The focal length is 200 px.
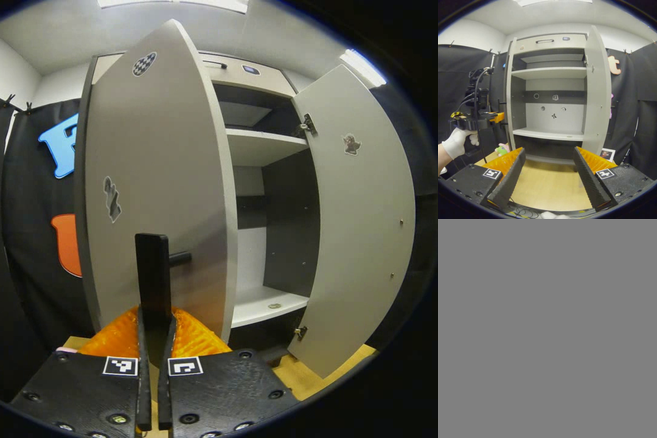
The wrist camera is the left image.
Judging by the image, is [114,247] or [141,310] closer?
[141,310]

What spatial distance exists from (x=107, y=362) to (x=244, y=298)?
566 mm

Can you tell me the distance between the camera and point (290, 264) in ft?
1.799

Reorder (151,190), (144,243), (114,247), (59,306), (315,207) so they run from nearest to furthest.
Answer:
(144,243) < (151,190) < (114,247) < (315,207) < (59,306)

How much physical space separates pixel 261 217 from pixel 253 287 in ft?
0.933

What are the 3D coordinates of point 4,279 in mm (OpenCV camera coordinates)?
(-806, 287, 372)

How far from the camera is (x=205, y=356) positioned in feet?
0.214

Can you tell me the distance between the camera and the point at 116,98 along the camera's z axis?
0.188 meters

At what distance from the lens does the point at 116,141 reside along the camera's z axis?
18.7cm

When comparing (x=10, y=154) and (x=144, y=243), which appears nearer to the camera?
(x=144, y=243)

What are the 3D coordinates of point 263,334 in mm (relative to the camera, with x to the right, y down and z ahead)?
(189, 439, 557)

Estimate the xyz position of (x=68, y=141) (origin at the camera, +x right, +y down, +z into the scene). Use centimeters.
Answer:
(-64.0, -41.3, 61.5)

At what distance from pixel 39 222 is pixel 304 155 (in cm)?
98.8

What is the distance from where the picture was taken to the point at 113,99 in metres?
0.193

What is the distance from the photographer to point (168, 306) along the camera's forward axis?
109mm

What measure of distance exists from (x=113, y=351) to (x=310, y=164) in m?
0.507

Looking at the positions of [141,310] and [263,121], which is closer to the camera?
[141,310]

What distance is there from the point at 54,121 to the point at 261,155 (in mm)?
942

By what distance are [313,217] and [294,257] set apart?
0.487 feet

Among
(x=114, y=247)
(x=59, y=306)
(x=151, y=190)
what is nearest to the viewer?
(x=151, y=190)

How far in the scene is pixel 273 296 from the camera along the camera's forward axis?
0.541 m

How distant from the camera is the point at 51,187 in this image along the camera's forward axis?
587mm

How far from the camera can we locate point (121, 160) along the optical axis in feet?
0.603
